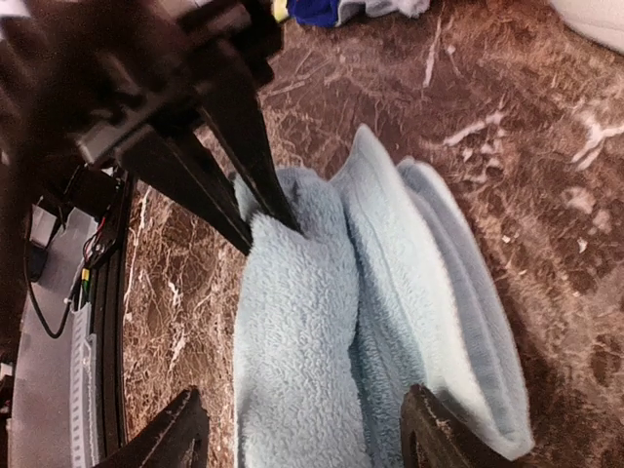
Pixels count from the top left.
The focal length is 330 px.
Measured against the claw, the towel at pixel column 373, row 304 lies right.
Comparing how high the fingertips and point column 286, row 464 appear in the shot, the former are higher.
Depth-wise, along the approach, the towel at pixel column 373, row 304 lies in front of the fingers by 4.1 cm.
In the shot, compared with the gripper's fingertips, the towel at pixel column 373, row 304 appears higher.
